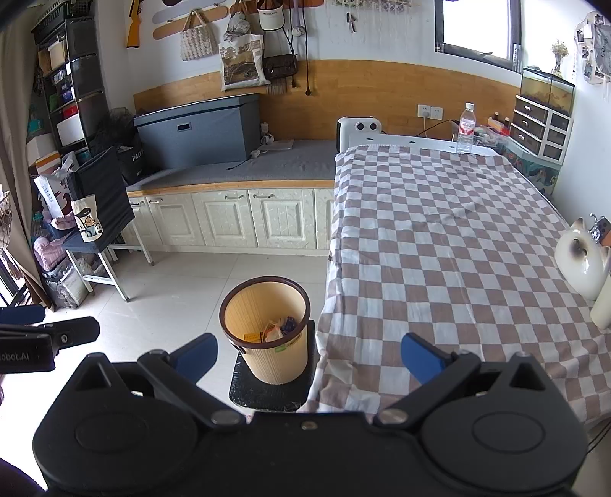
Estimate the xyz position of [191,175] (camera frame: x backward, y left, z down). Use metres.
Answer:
(-1.445, 0.677, -0.506)

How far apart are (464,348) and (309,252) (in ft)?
4.379

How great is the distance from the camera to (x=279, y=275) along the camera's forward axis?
1.569 metres

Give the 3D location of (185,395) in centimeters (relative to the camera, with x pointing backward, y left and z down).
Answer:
(-6.2, 3.2, 3.3)

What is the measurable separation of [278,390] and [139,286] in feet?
4.047

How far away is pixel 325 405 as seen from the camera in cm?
30.0

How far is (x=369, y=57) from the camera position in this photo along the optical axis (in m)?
1.339

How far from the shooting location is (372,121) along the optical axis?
4.278ft

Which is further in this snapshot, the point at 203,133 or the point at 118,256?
the point at 118,256

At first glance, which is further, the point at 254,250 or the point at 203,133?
the point at 254,250

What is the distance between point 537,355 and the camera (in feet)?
1.039

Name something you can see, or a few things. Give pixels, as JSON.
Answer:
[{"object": "bin", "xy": [264, 329]}]

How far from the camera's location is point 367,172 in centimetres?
79.6

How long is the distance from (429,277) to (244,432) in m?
0.464

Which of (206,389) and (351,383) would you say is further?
(206,389)

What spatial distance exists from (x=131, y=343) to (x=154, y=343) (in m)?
0.154

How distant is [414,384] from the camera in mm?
316

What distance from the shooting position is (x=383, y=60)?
52.91 inches
